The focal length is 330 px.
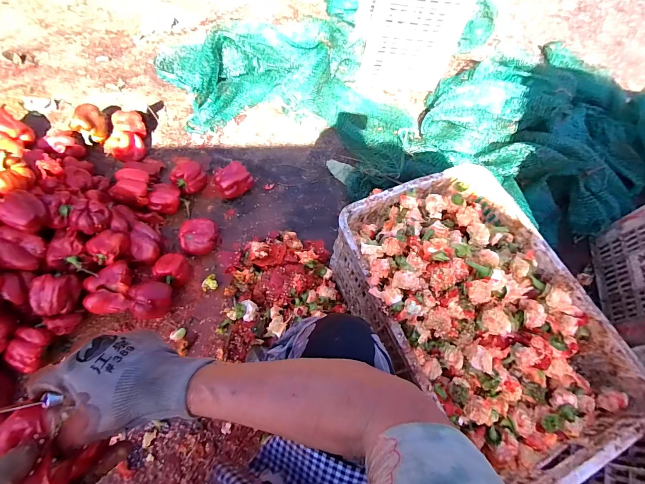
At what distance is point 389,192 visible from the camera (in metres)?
0.610

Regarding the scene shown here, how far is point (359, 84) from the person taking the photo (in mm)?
1059

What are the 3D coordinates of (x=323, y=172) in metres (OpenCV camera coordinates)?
(0.004, -0.198, 0.933)

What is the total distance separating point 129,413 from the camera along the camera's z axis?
0.789ft

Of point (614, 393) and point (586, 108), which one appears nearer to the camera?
point (614, 393)

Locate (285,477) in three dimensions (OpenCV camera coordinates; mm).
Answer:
(-38, 240, 332)

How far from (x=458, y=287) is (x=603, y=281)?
0.573 metres

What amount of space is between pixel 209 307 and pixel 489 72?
999 mm

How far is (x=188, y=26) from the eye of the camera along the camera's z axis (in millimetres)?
993

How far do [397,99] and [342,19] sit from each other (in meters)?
0.343

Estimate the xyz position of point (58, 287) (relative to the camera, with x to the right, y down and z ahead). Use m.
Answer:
(-0.432, 0.074, 0.533)

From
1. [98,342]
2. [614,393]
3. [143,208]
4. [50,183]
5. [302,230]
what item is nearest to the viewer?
[98,342]

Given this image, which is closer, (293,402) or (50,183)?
(293,402)

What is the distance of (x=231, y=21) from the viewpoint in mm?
1033

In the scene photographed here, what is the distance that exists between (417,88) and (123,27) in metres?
0.887

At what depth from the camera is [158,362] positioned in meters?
0.268

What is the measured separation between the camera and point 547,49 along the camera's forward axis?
1124 mm

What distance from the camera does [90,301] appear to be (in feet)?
1.871

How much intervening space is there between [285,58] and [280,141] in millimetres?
255

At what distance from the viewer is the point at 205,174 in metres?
0.825

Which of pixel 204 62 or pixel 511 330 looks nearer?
pixel 511 330

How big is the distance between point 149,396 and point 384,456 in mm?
177

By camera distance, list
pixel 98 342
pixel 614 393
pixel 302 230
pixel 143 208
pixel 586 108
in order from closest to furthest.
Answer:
1. pixel 98 342
2. pixel 614 393
3. pixel 143 208
4. pixel 302 230
5. pixel 586 108
